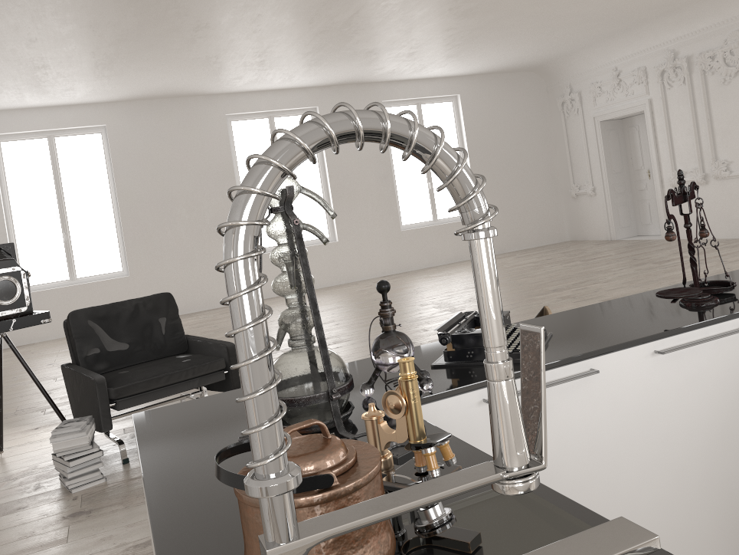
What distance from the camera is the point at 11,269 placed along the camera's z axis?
178 inches

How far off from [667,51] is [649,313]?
424 inches

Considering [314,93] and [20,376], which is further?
[314,93]

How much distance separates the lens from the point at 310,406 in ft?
5.27

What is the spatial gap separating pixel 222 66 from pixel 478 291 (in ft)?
33.9

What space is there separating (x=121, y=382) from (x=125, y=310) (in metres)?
0.92

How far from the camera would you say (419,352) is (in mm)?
2334

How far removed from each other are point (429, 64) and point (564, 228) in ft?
16.8

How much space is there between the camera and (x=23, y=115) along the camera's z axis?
11.0 metres

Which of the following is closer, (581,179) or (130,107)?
(130,107)

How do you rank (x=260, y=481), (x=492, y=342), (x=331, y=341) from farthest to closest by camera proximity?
(x=331, y=341) > (x=492, y=342) > (x=260, y=481)

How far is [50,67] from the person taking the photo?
873 cm

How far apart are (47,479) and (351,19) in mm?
6391

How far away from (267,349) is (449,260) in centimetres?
1369

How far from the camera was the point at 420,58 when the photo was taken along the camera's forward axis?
453 inches

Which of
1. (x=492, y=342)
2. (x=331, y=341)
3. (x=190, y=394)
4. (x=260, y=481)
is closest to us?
(x=260, y=481)

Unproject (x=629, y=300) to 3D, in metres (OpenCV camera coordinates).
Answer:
(1.02, 0.09, 2.66)

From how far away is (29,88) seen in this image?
9.67 m

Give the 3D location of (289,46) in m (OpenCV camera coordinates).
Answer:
(-1.13, -3.27, 9.39)

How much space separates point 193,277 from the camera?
476 inches

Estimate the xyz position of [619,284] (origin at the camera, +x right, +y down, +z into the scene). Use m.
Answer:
(3.07, 0.09, 8.34)

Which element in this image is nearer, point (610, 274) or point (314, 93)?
point (610, 274)

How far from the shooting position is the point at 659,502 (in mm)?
2118
